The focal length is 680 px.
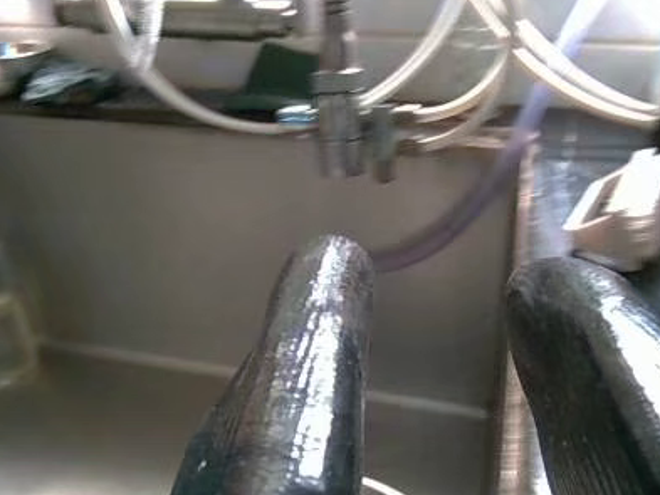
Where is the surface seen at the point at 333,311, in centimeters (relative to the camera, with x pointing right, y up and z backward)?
(0.0, -0.7, -7.7)

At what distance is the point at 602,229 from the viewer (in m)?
0.257

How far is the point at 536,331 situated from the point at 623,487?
2.7cm

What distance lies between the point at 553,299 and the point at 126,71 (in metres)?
0.510

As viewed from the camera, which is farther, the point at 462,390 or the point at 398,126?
the point at 462,390

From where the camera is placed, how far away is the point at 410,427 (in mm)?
508

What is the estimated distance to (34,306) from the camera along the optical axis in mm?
586

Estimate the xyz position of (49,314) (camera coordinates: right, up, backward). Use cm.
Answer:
(-25.1, -6.0, -60.8)

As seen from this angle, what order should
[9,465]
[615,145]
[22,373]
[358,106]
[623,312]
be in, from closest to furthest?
[623,312], [358,106], [615,145], [9,465], [22,373]

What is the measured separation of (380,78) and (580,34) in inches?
5.50

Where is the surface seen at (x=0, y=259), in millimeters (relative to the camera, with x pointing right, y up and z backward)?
(-263, -9, -544)

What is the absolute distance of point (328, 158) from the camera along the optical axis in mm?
340

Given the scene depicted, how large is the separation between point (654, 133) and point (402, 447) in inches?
10.83

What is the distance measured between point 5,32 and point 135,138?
6.58 inches

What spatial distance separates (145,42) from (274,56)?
0.099 m

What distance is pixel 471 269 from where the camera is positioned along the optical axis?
1.519 ft

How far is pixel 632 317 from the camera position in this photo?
7.1 centimetres

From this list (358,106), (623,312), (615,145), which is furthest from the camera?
(615,145)

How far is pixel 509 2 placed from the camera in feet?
1.078

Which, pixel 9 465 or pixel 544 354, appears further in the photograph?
pixel 9 465

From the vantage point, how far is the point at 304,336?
0.233ft

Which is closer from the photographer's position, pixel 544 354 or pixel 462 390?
pixel 544 354

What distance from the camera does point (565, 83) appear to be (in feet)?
1.249
